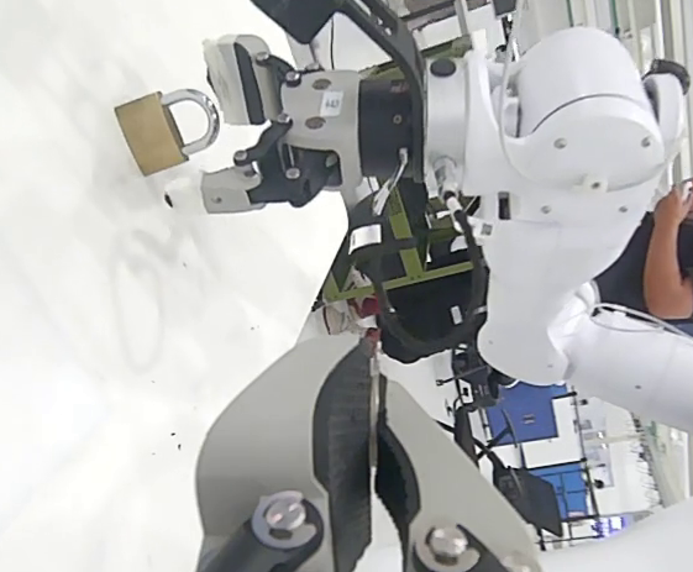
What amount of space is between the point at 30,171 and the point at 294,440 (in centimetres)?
27.9

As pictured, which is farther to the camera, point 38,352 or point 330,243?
point 330,243

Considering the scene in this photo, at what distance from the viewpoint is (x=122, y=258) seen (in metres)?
0.372

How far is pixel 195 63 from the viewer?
529 millimetres

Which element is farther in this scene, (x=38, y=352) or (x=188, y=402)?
(x=188, y=402)

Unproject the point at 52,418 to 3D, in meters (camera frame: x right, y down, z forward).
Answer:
(-0.141, 0.063, 0.282)

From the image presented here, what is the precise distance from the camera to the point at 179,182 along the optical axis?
0.456 metres

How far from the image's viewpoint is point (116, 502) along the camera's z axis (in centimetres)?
30.5

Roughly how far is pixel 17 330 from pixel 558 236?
307mm

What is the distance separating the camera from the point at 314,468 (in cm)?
9.7

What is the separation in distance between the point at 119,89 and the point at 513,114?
0.253m

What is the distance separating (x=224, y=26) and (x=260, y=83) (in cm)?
25.1

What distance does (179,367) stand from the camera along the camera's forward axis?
1.297 ft

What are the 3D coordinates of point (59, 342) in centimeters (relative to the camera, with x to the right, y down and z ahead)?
(-14.4, 2.9, 30.3)

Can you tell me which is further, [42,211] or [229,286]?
[229,286]

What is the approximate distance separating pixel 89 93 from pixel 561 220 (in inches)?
11.62

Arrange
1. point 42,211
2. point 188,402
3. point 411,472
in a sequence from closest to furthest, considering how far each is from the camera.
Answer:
point 411,472 → point 42,211 → point 188,402

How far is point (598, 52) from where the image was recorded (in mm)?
338

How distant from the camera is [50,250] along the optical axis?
1.035 feet

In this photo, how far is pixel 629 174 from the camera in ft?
1.069

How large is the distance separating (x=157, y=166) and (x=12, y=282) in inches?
5.92

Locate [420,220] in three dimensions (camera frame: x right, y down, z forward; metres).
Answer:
(0.245, -0.213, 2.007)

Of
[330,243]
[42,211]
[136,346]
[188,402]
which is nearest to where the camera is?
[42,211]
